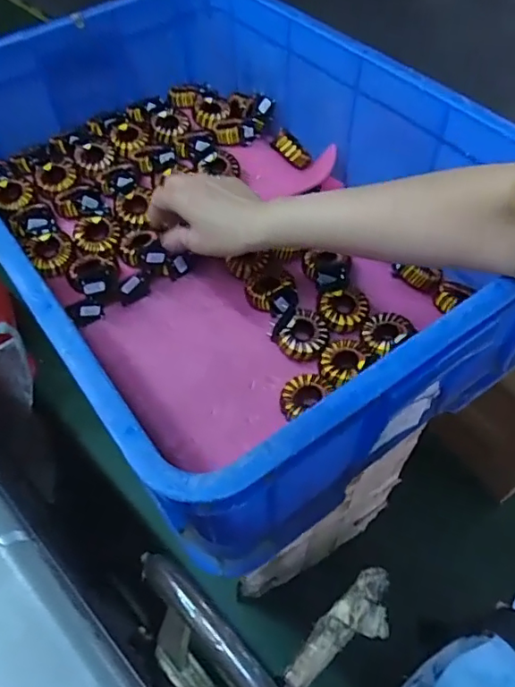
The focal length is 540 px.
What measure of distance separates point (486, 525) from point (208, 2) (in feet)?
3.093

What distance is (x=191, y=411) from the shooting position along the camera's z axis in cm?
49.9

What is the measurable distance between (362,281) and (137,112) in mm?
387

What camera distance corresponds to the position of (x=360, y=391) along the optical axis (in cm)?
32.1

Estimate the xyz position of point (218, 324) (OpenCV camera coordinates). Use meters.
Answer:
(-0.041, -0.020, 0.565)

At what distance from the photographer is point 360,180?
0.645 meters

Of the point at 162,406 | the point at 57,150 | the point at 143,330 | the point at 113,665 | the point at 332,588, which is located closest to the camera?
the point at 113,665

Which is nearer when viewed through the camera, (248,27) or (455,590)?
(248,27)

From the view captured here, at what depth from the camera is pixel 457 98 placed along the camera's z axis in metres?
0.493

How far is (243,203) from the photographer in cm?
47.3

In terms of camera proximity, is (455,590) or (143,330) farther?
(455,590)

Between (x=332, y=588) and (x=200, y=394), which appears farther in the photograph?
(x=332, y=588)

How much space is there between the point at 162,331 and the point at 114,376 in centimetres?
6.9

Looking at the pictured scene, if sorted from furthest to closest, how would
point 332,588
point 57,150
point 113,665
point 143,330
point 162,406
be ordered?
1. point 332,588
2. point 57,150
3. point 143,330
4. point 162,406
5. point 113,665

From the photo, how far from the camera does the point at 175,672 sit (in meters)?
0.248

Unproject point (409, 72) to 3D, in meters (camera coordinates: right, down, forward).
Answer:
(0.147, -0.263, 0.522)

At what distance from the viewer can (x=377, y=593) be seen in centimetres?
28.3

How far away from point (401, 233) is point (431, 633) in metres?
0.802

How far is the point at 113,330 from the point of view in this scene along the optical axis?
55.7cm

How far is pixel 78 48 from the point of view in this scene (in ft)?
2.207

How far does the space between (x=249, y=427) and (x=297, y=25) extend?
1.505 feet

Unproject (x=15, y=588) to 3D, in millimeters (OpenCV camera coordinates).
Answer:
(-93, 94, 208)
